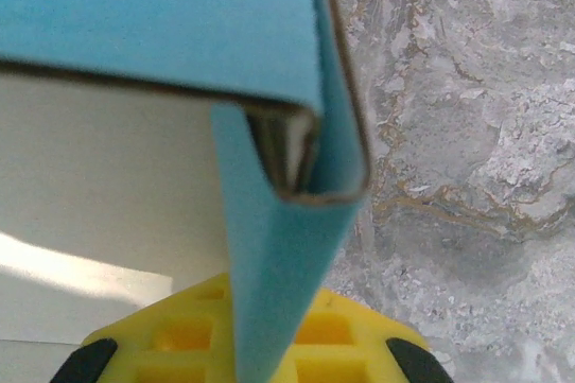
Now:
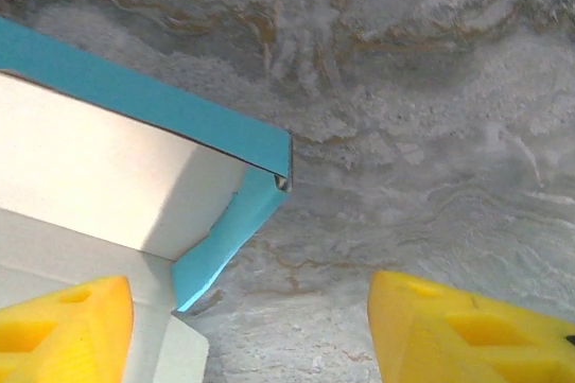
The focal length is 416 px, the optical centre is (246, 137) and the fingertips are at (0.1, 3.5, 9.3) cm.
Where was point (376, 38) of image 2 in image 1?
[424, 198]
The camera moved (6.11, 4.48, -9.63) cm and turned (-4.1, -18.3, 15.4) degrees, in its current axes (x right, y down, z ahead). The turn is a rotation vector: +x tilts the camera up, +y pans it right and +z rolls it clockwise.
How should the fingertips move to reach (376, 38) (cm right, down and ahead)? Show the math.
In image 1: (424, 198)
Lens distortion: small
With the camera's turn undone = (424, 198) rotated by (4.1, 18.3, -15.4) degrees = (620, 97)
Parallax in x = 620 - 376 = 244 px
Pixels from centre = 620 - 246 = 374 px
Depth = (focal length * move right - pixels from centre * move ahead) / parallax = (416 * 6.11 - 374 * (-9.63)) / 244 = (2541.76 - (-3601.62)) / 244 = 6143.38 / 244 = 25.2 cm
Right of the camera = (x - centre x) * depth / focal length = (376 - 246) * 25.2 / 416 = 7.9 cm
Down from the camera = (y - centre y) * depth / focal length = (38 - 137) * 25.2 / 416 = -6.0 cm
Offset = (right, down, depth) - fingertips = (7.9, -6.0, 25.2) - (0.1, 3.5, 9.3) = (7.8, -9.5, 15.9) cm
Between the fingers? no
